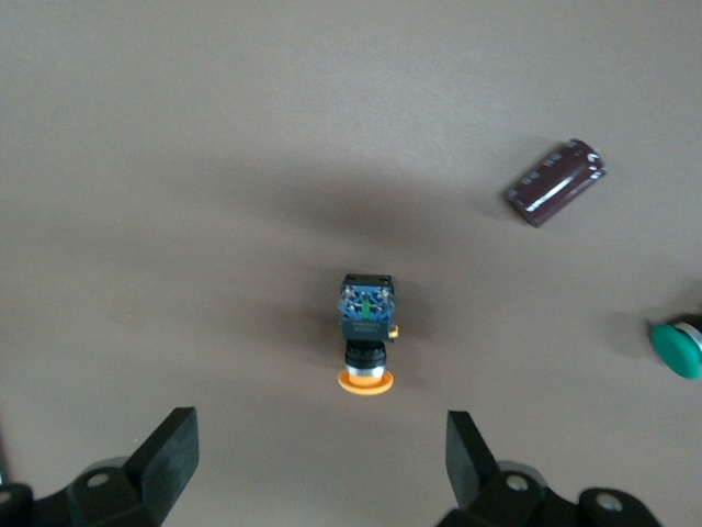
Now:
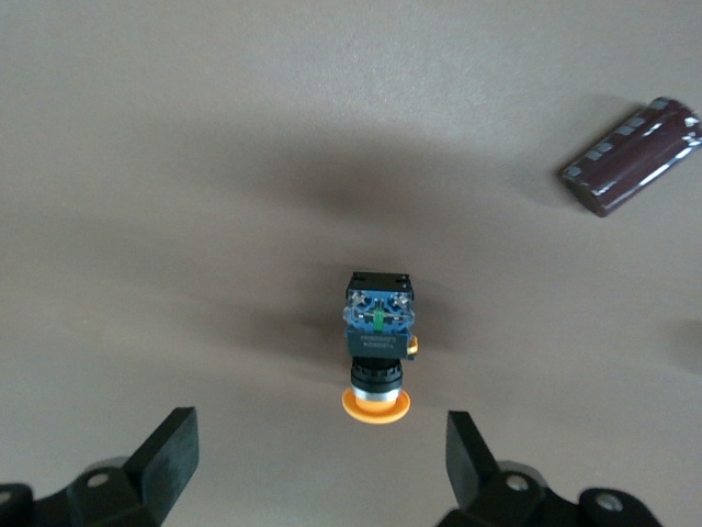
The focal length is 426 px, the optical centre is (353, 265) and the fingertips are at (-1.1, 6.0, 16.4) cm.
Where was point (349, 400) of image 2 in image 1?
[343, 377]
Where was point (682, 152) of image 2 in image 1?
[589, 179]
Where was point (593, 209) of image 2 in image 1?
[529, 222]
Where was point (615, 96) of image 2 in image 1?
[543, 137]
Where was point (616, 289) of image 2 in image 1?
[555, 286]
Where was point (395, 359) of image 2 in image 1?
[379, 341]
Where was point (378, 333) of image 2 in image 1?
[365, 320]
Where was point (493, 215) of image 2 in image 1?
[455, 228]
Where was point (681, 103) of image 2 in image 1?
[586, 143]
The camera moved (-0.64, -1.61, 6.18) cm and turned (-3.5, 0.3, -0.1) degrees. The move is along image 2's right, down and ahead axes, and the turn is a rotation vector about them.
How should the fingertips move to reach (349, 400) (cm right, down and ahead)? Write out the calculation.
In image 1: (343, 377)
Lens distortion: small
Without the rotation = (343, 377) rotated by (3.5, -0.3, 0.1) degrees = (341, 350)
Disparity in y = 350 - 400 = -50 px
Pixels from centre = 350 - 265 = 85 px
Depth = (focal length * move down - pixels from centre * move ahead) / disparity = (426 * (-1.61) - 85 * 6.18) / (-50) = (-685.86 - 525.3) / (-50) = -1211.16 / (-50) = 24.2 cm
Right of the camera = (x - centre x) * depth / focal length = (349 - 353) * 24.2 / 426 = -0.2 cm
Down from the camera = (y - centre y) * depth / focal length = (400 - 265) * 24.2 / 426 = 7.7 cm
Offset = (right, down, depth) - fingertips = (-0.2, 7.7, 24.2) - (-1.1, 6.0, 16.4) = (0.9, 1.7, 7.8) cm
Would closing now pinch that exact spot? no
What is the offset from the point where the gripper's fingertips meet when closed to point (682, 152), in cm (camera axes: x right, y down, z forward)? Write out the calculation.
In image 1: (589, 179)
Lens distortion: small
Without the rotation = (589, 179) rotated by (3.5, -0.3, 0.1) degrees = (590, 152)
Disparity in x = 590 - 682 = -92 px
Pixels from centre = 590 - 353 = 237 px
Depth = (focal length * move right - pixels from centre * move ahead) / disparity = (426 * (-0.64) - 237 * 6.18) / (-92) = (-272.64 - 1464.66) / (-92) = -1737.3 / (-92) = 18.9 cm
Right of the camera: about 14.8 cm
Down from the camera: about -5.1 cm
Offset = (right, down, depth) - fingertips = (14.8, -5.1, 18.9) - (-1.1, 6.0, 16.4) = (15.9, -11.1, 2.5) cm
Would closing now pinch that exact spot? no
